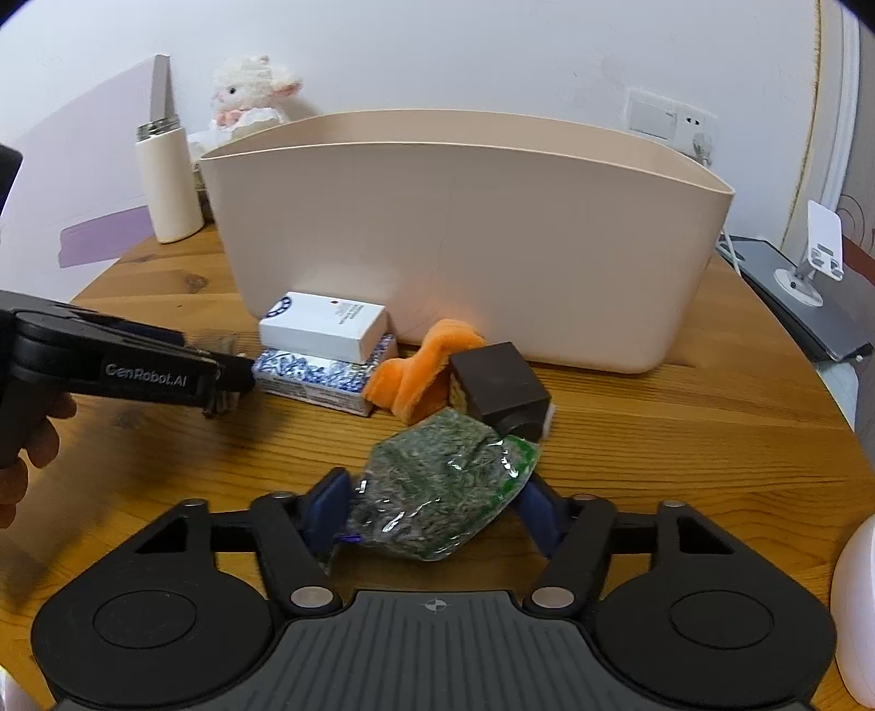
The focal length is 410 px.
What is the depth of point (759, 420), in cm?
19.7
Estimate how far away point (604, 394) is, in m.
0.214
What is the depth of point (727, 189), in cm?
14.9
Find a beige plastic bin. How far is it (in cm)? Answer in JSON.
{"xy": [465, 230], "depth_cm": 16.9}
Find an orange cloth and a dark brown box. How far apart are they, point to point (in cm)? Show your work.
Orange cloth: pixel (421, 372), depth ≈ 18.1 cm
Dark brown box: pixel (501, 389), depth ≈ 17.0 cm
Offset across the image ≈ 3.4 cm
Depth offset = 18.1 − 17.0 = 1.1 cm
Straight-line distance = √(offset across the image² + depth offset²) = √(3.4² + 1.1²) = 3.6 cm
